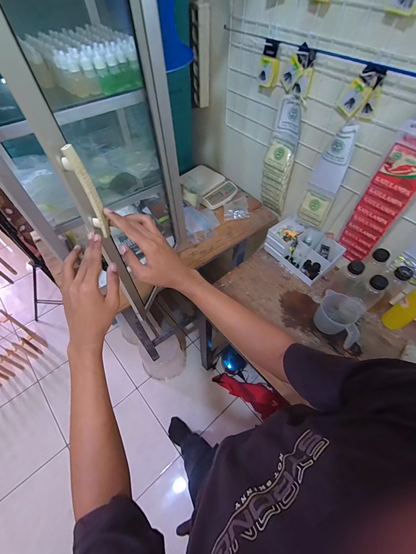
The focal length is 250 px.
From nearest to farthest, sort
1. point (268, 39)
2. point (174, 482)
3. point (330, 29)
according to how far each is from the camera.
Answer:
point (330, 29) < point (268, 39) < point (174, 482)

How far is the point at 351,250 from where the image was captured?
81.0cm

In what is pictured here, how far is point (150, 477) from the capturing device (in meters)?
1.128

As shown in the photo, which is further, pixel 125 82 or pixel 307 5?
pixel 307 5

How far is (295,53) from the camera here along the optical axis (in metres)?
0.615

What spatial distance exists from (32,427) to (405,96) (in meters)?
1.876

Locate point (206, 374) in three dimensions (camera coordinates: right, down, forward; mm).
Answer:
(-6, 546, 1383)

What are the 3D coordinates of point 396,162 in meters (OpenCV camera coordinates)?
(0.440, -0.267, 0.579)

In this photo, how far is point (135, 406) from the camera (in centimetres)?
129.7

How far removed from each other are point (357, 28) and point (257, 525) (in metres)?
0.847

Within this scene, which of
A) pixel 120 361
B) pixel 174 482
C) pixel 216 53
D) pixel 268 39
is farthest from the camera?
pixel 120 361

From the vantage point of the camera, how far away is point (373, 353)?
0.727 m

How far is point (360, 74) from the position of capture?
1.807 ft

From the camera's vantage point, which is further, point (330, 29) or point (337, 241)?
point (337, 241)

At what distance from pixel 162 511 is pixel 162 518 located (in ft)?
0.066

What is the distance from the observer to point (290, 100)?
0.692 metres

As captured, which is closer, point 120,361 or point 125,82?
point 125,82

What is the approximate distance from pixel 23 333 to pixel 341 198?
1.603 metres

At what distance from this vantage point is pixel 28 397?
1.311 meters

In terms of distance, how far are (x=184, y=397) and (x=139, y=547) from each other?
1.134 metres

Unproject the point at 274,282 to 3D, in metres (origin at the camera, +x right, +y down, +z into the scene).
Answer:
(0.234, 0.020, 0.874)

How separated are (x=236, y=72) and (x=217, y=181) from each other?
34.2 cm

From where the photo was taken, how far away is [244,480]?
288mm
